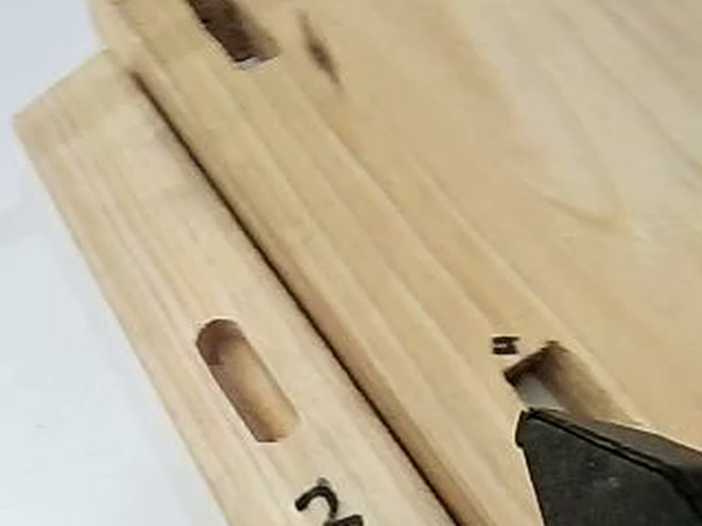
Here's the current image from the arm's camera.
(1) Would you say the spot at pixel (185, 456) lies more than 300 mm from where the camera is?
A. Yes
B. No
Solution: B
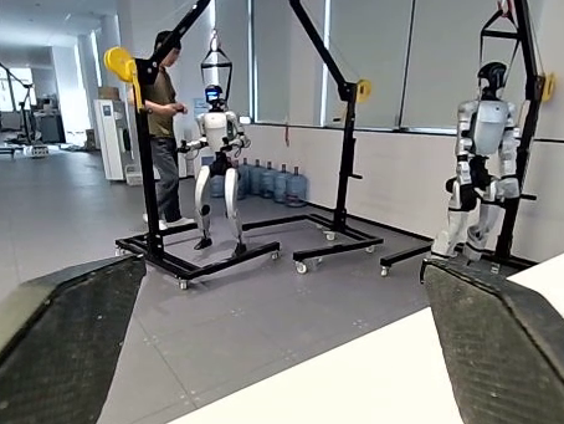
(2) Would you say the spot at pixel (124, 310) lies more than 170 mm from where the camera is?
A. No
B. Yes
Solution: A
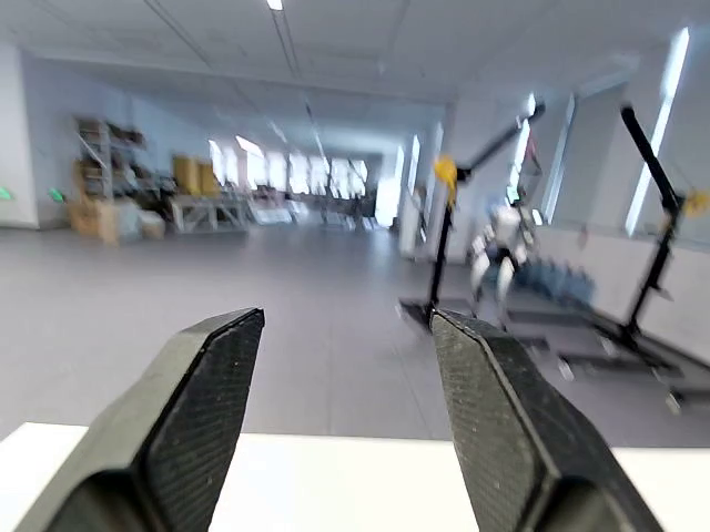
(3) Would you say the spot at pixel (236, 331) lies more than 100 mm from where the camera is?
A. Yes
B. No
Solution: B
